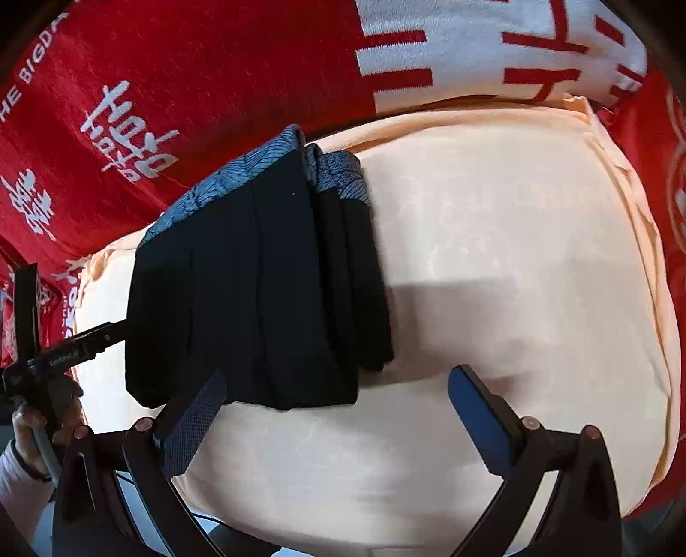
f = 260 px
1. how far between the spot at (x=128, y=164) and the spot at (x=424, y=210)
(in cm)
33.9 cm
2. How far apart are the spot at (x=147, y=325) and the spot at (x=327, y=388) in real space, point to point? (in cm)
18.8 cm
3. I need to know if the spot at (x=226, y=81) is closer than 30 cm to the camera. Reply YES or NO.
YES
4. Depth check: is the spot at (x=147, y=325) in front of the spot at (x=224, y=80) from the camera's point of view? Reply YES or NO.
NO
